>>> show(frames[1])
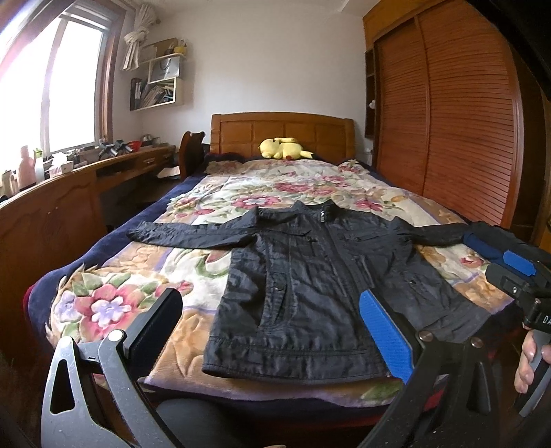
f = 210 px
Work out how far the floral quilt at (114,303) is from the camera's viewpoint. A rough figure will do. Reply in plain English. The distance from the camera to the floral quilt at (114,303) is 32 cm.
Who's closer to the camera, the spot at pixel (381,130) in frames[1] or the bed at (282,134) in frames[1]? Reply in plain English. Depth-wise, of the spot at pixel (381,130) in frames[1] and the bed at (282,134) in frames[1], the nearer is the spot at pixel (381,130) in frames[1].
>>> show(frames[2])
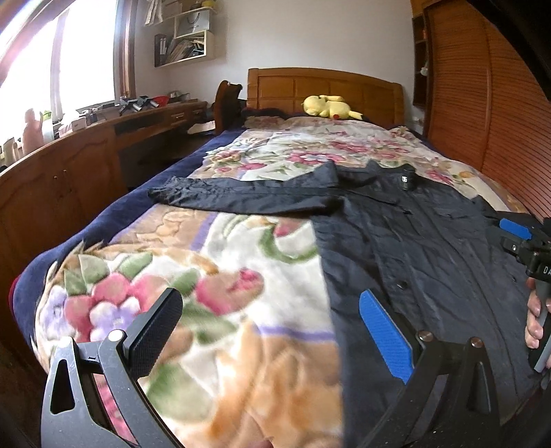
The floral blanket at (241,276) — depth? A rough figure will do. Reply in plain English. The camera is separated from the floral blanket at (241,276) by 26 cm.
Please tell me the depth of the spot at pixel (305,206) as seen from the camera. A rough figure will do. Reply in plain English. The range from the camera to the spot at pixel (305,206) is 36 cm.
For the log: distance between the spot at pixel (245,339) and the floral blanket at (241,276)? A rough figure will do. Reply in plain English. As the crow flies, the spot at pixel (245,339) to the floral blanket at (241,276) is 10 cm.
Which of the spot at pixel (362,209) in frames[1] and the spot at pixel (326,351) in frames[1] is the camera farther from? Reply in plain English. From the camera's viewpoint, the farther of the spot at pixel (362,209) in frames[1] and the spot at pixel (326,351) in frames[1] is the spot at pixel (362,209) in frames[1].
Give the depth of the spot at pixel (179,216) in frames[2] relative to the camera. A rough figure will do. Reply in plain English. The spot at pixel (179,216) in frames[2] is at a depth of 39 cm.
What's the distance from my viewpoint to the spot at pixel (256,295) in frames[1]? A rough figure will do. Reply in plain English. The z-distance from the camera to the spot at pixel (256,295) in frames[1] is 36 cm.
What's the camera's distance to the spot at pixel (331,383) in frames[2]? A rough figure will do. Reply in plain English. The camera sees the spot at pixel (331,383) in frames[2] at a depth of 13 cm.
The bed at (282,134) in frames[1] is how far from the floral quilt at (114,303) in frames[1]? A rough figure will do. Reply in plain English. The direct distance between the floral quilt at (114,303) in frames[1] and the bed at (282,134) in frames[1] works out to 194 cm.
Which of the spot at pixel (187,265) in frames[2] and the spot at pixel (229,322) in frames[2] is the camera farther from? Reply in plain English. When the spot at pixel (187,265) in frames[2] and the spot at pixel (229,322) in frames[2] are compared by camera distance, the farther is the spot at pixel (187,265) in frames[2].
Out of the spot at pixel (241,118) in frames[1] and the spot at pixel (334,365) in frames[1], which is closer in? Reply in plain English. Of the spot at pixel (241,118) in frames[1] and the spot at pixel (334,365) in frames[1], nearest the camera position is the spot at pixel (334,365) in frames[1].
